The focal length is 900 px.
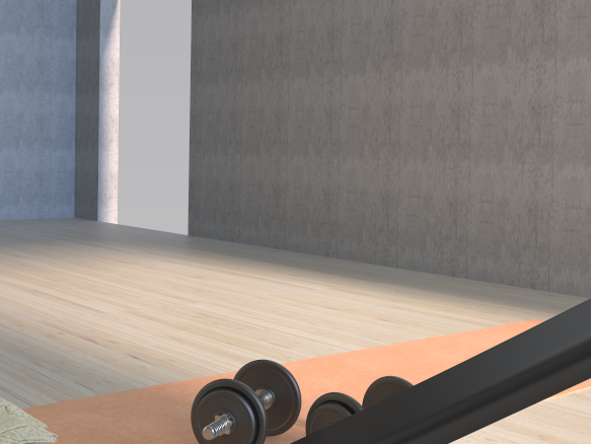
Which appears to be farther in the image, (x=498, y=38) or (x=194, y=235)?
(x=194, y=235)

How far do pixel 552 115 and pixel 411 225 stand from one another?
1077 mm

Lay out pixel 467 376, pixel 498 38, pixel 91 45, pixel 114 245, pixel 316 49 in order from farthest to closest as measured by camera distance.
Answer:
pixel 91 45 > pixel 114 245 > pixel 316 49 > pixel 498 38 > pixel 467 376

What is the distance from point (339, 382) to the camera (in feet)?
8.46

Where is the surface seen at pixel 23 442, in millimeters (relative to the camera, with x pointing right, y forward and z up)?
(-473, 1570, -383)

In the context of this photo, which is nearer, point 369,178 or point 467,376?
point 467,376

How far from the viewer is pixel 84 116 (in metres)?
8.01

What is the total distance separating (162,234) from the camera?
6781 mm

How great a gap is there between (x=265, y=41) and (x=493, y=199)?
2.14m

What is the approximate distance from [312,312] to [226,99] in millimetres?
2994

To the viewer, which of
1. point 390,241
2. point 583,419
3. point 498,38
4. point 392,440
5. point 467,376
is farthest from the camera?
point 390,241

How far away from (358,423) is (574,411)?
125 centimetres

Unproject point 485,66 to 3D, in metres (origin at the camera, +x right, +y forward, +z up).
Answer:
(0.97, 4.62, 0.80)

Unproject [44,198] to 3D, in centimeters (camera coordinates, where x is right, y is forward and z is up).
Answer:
(-225, 801, 21)

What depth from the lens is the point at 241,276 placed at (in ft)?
15.3

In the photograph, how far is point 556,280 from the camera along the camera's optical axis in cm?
435

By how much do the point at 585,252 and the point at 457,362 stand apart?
1.62 metres

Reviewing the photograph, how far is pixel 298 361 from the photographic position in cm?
282

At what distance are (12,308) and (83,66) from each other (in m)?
4.78

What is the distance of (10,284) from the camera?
4.23 m

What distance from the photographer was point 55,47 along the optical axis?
796 centimetres

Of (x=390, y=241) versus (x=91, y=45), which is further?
(x=91, y=45)
